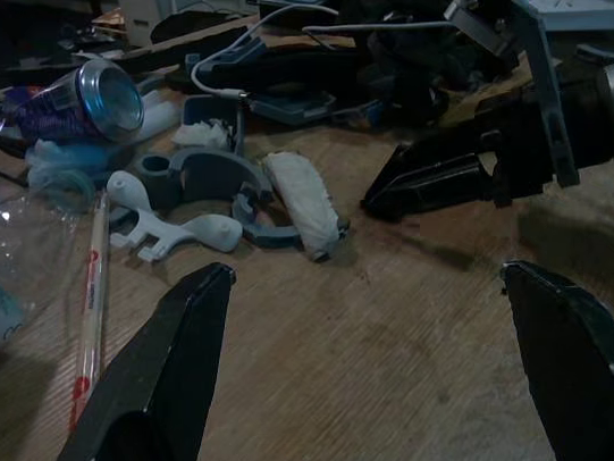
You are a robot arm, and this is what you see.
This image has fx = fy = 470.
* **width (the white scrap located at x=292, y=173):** 2.7 cm.
